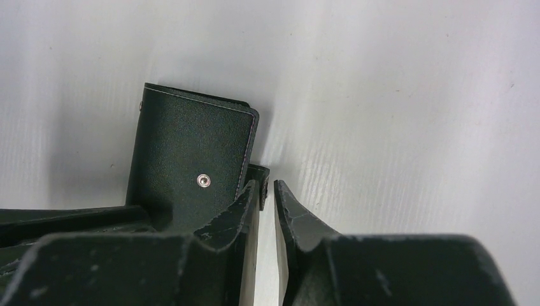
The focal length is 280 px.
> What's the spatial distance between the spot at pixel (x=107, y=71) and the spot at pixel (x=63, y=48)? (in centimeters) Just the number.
3
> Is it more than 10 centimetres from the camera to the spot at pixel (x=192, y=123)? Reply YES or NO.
YES.
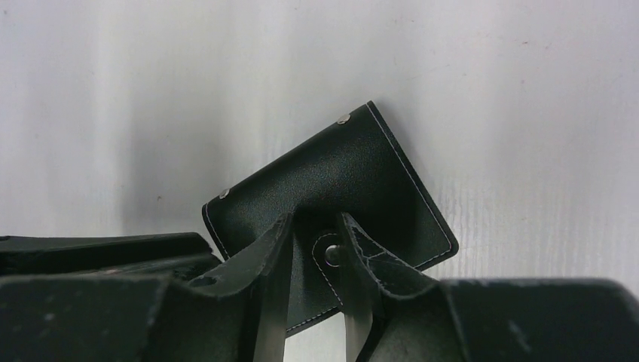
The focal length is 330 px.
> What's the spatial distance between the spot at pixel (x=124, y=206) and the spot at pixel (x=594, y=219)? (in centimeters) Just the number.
25
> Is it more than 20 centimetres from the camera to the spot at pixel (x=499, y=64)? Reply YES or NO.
NO.
